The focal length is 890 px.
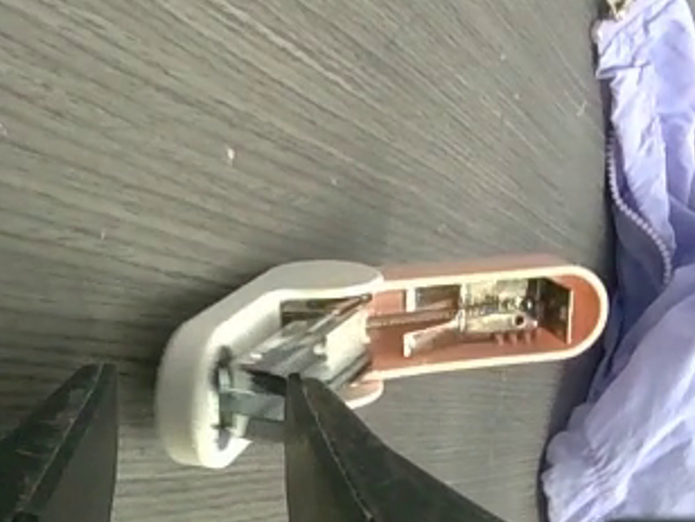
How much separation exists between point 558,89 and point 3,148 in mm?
290

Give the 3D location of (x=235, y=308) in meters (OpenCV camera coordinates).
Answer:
(-0.022, 0.009, 0.168)

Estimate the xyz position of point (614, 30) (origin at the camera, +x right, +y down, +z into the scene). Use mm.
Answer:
(118, -103, 422)

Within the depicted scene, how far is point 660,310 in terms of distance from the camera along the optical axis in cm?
45.5

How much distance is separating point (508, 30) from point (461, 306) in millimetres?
151

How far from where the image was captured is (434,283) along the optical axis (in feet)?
0.632

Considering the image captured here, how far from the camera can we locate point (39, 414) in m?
0.113

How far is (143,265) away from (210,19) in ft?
0.167

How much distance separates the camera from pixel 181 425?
0.158 m

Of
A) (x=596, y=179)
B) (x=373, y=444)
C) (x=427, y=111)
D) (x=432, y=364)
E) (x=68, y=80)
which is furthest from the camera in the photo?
(x=596, y=179)

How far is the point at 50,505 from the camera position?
0.085 m

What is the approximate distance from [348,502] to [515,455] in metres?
0.305

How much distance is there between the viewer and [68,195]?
14.3 cm

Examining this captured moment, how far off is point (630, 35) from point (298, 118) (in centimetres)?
27.6

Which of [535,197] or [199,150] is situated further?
[535,197]

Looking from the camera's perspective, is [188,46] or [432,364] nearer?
[188,46]

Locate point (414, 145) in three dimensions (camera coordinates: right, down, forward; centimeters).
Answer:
(1.8, -3.3, 26.2)

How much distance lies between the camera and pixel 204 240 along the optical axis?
177 millimetres

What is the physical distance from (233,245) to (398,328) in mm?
41

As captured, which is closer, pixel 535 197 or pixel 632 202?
pixel 535 197

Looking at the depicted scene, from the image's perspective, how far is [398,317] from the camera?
0.646 ft

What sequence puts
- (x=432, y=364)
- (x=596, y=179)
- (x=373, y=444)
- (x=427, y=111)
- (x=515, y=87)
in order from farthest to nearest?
(x=596, y=179), (x=515, y=87), (x=427, y=111), (x=432, y=364), (x=373, y=444)

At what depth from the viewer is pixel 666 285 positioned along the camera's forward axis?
0.466 m
